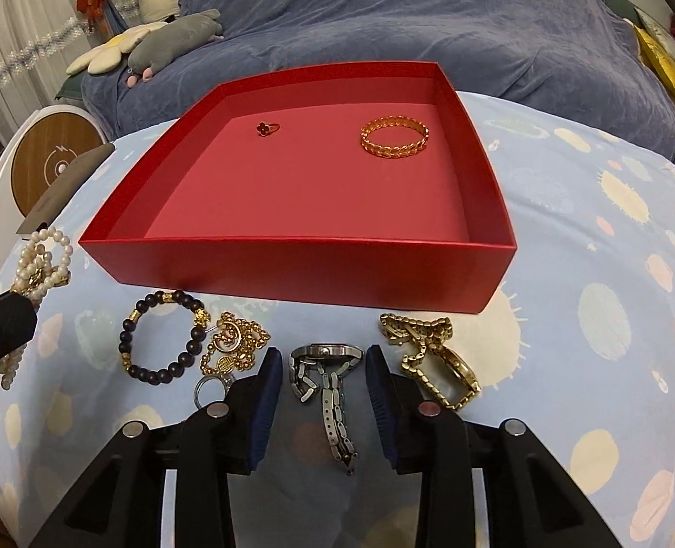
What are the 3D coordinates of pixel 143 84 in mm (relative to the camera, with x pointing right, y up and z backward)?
(-694, 702, -728)

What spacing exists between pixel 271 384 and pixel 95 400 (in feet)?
0.45

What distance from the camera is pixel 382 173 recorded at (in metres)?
0.20

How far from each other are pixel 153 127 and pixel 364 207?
420 millimetres

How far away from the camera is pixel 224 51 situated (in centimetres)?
66.3

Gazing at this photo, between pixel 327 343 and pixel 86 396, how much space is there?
0.540ft

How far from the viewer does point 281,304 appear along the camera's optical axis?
0.489 ft

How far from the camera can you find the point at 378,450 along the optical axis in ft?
0.34

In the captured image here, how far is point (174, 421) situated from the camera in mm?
116

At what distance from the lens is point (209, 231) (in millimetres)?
190

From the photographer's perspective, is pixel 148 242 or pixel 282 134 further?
pixel 282 134

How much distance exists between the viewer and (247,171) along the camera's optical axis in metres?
0.23

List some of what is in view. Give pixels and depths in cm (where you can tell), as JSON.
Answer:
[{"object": "red box", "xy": [303, 273], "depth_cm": 12.5}, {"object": "gold bangle", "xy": [395, 137]}, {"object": "flower ring", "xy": [268, 129]}, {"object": "silver watch", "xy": [325, 380], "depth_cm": 11.8}, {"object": "counter", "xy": [585, 235]}]

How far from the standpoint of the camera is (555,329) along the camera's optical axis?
0.389ft

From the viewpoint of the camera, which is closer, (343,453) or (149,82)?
(343,453)

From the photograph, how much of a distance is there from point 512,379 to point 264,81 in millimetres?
336

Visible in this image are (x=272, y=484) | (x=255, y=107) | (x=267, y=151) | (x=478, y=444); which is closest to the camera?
(x=478, y=444)

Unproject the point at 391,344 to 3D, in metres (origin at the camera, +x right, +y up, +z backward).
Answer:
(0.025, -0.032, -0.129)
